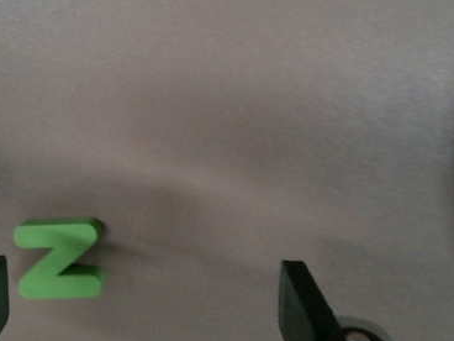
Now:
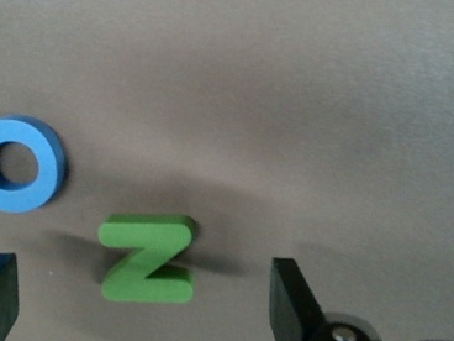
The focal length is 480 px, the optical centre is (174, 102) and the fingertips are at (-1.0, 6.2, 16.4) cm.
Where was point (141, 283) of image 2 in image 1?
[53, 281]
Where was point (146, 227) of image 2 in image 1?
[56, 229]
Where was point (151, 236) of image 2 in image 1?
[61, 237]
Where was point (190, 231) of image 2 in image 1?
[96, 231]
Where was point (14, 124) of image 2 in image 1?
out of view
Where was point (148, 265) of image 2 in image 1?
[59, 264]
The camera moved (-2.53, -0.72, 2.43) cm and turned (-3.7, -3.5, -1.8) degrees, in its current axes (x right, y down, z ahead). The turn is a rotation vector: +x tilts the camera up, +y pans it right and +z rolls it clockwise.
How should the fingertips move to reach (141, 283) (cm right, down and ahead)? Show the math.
In image 1: (53, 281)
Lens distortion: small
Without the rotation = (53, 281) rotated by (3.7, 3.5, 1.8) degrees = (81, 241)
Disparity in x = 81 - 141 = -60 px
Pixels from centre = 81 - 174 = -93 px
Depth = (focal length · move right - pixels from centre · move ahead) / disparity = (480 · (-2.53) - (-93) · 2.43) / (-60) = (-1214.4 - (-225.99)) / (-60) = -988.41 / (-60) = 16.5 cm
Right of the camera = (x - centre x) · depth / focal length = (141 - 174) · 16.5 / 480 = -1.1 cm
Down from the camera = (y - centre y) · depth / focal length = (283 - 102) · 16.5 / 480 = 6.2 cm
Offset = (right, down, depth) - fingertips = (-1.1, 6.2, 16.5) - (-1.0, 6.2, 16.4) = (-0.1, 0.0, 0.1) cm
If I closed now, would that point be between the fingertips? yes
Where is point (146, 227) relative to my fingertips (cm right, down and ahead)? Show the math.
In image 1: (56, 229)
Lens distortion: small
Without the rotation = (56, 229) rotated by (3.7, 3.5, 1.8) degrees = (85, 192)
Disparity in x = 85 - 146 = -61 px
Pixels from centre = 85 - 174 = -89 px
Depth = (focal length · move right - pixels from centre · move ahead) / disparity = (480 · (-2.53) - (-89) · 2.43) / (-61) = (-1214.4 - (-216.27)) / (-61) = -998.13 / (-61) = 16.4 cm
Right of the camera = (x - centre x) · depth / focal length = (146 - 174) · 16.4 / 480 = -1.0 cm
Down from the camera = (y - centre y) · depth / focal length = (227 - 102) · 16.4 / 480 = 4.3 cm
Offset = (right, down, depth) - fingertips = (-1.0, 4.3, 16.4) - (-1.0, 6.2, 16.4) = (0.0, -1.9, 0.0) cm
If I closed now, would that point be between the fingertips? no
